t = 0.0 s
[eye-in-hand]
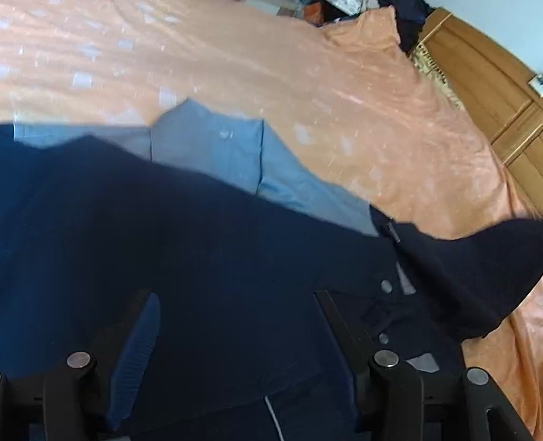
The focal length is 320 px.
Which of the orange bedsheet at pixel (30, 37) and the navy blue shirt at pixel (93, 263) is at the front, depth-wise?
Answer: Looks like the navy blue shirt.
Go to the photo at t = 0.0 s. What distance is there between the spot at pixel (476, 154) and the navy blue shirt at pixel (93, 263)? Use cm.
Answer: Straight line: 97.6 centimetres.
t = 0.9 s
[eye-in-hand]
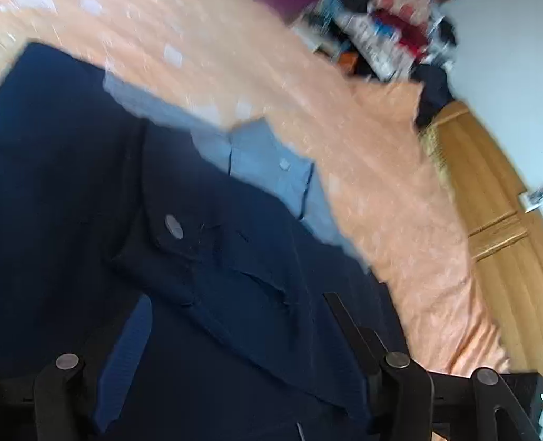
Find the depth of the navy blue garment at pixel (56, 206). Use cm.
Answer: That's 14.3 centimetres.
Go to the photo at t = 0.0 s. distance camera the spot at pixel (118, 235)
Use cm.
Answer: 20.7 centimetres from the camera.
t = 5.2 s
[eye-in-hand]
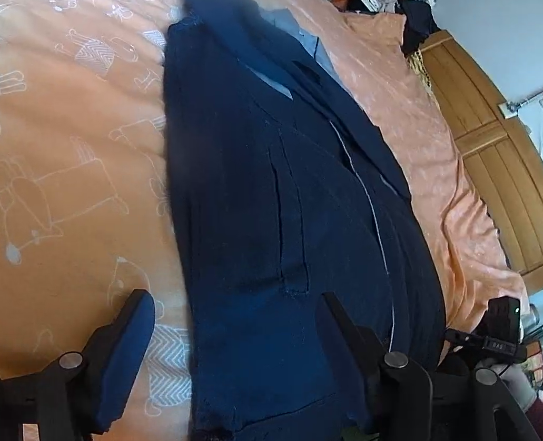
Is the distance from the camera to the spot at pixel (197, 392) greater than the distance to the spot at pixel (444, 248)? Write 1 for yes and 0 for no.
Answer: 0
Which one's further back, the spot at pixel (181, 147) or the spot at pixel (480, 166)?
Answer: That would be the spot at pixel (480, 166).
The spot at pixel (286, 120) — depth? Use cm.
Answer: 28.0 centimetres.
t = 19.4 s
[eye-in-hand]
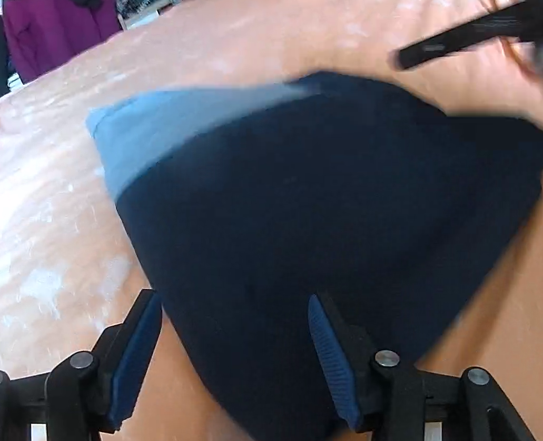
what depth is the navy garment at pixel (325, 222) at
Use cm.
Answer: Somewhere near 18.0 centimetres.
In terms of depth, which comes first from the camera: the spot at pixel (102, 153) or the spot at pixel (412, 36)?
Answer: the spot at pixel (102, 153)
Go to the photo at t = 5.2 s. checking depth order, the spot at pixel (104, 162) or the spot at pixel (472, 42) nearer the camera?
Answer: Looks like the spot at pixel (104, 162).
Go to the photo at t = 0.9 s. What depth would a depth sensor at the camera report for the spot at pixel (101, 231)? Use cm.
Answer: Close to 16.2 centimetres.
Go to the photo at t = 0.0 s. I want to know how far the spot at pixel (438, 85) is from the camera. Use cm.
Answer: I'd estimate 119.0 centimetres.
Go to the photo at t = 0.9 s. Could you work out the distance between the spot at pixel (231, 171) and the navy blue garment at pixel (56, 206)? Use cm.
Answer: Estimated: 16.9 centimetres.
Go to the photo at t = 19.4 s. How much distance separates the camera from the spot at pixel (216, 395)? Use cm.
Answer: Close to 14.2 centimetres.
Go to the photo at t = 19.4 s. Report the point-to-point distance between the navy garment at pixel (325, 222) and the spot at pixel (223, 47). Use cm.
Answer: 46.8 centimetres or so.
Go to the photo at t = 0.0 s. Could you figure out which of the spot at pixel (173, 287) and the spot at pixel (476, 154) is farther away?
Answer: The spot at pixel (476, 154).
